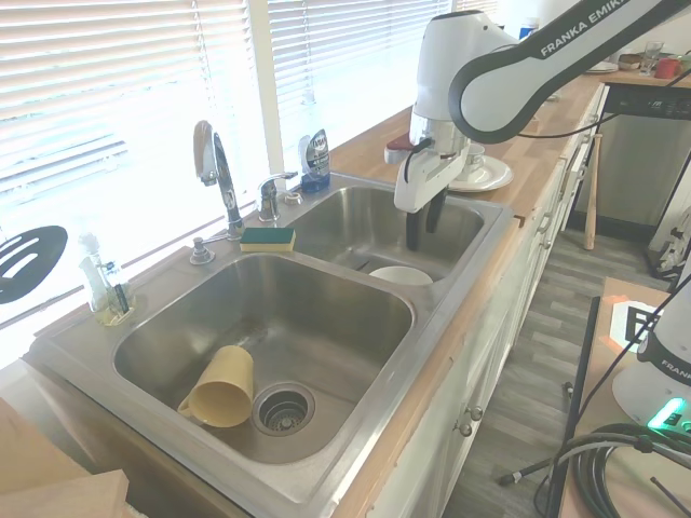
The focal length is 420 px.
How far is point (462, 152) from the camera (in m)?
0.719
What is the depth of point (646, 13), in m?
0.398
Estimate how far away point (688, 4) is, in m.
0.398
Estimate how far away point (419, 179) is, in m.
0.601
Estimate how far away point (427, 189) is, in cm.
63.8
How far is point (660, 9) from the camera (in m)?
0.394
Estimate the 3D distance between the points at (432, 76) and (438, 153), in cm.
11.0
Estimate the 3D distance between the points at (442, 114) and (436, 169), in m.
0.088
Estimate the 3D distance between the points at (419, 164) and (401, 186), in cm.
4.0
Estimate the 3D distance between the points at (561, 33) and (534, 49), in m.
0.027
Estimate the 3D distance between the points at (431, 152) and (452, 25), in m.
0.165
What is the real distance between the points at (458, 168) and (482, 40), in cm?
22.4
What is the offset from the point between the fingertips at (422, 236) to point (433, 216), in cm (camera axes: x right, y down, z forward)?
2.2, -3.8, 1.4
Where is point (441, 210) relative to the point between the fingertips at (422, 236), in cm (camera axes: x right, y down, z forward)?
3.3, -4.6, 0.0
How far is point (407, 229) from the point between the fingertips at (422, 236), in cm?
6.5
